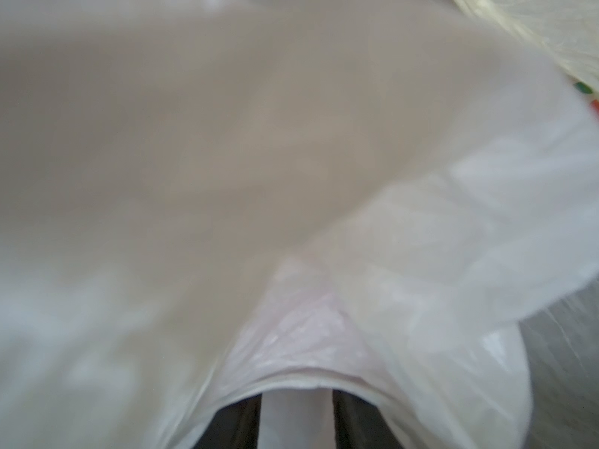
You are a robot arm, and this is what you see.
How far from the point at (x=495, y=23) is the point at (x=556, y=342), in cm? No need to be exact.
roughly 19 cm
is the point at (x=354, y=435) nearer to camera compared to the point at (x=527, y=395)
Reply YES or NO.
YES.
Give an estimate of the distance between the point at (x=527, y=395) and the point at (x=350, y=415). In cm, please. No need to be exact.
Looks like 17 cm.
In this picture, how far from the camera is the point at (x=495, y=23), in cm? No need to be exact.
15 cm from the camera.
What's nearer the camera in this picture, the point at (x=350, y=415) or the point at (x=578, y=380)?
It looks like the point at (x=350, y=415) is nearer.
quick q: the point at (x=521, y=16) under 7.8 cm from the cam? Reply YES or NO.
NO.
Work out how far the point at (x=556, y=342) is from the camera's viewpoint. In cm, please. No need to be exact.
Somewhere near 16 cm.
